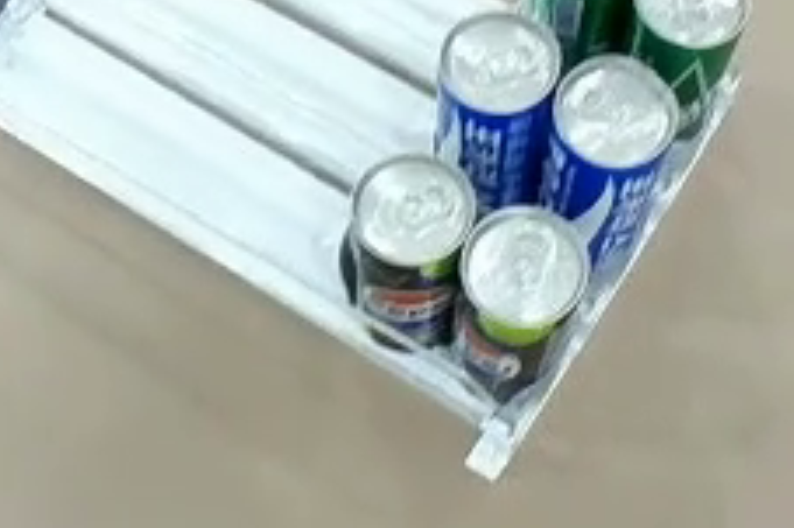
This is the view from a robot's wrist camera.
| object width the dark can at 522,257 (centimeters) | 4.4 |
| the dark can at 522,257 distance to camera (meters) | 0.508 |
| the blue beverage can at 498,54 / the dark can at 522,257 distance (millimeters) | 88 |
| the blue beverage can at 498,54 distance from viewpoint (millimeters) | 524 |
